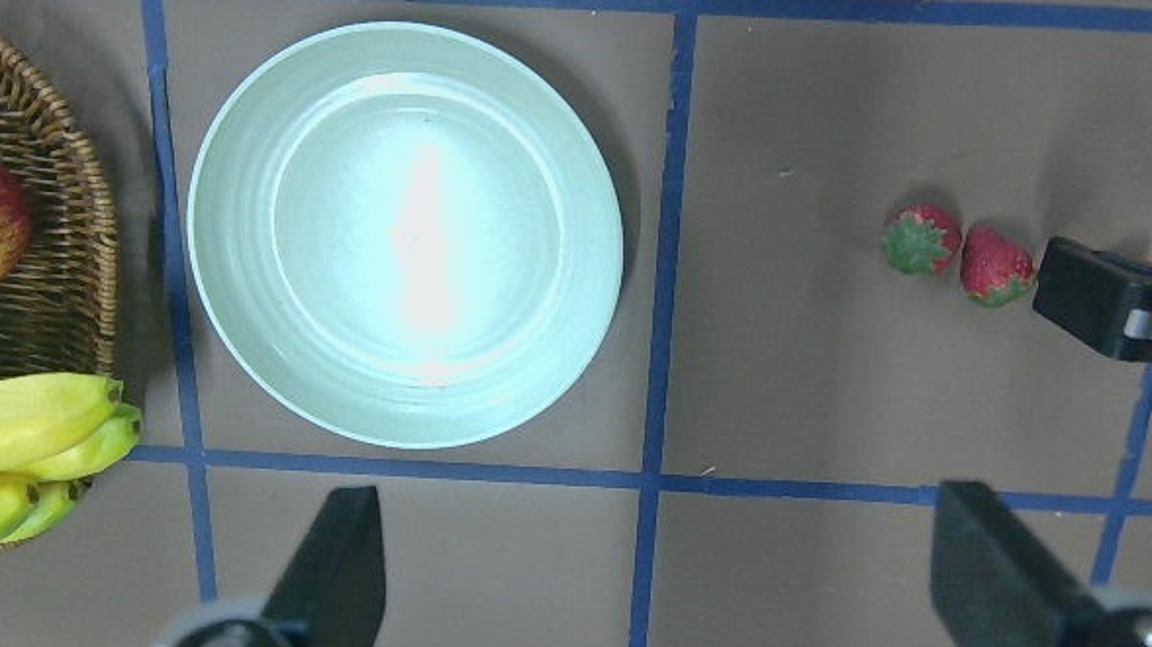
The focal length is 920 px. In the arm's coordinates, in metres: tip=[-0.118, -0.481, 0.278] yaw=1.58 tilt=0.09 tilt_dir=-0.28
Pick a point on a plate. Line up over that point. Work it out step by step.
Plate: at (406, 222)
Going straight down, the gripper lands at: (643, 189)
Error right in the image ≈ -0.109 m
Error up in the image ≈ -0.014 m
Image right, in the arm's axes = (cos(yaw), sin(yaw)) = (cos(1.58), sin(1.58)) = (-0.009, 1.000)
Image up, in the arm's axes = (-sin(yaw), cos(yaw)) = (-1.000, -0.009)
Move = error right × image right + error up × image up = -0.109 × (-0.009, 1.000) + (-0.014) × (-1.000, -0.009) = (0.015, -0.109) m
New position = tip + move = (-0.118, -0.481) + (0.015, -0.109) = (-0.103, -0.590) m
Length of the move = √(0.015² + (-0.109)²) = 0.110 m
Already lined up (within 0.02 m)? 0.110 ≥ 0.02, so no
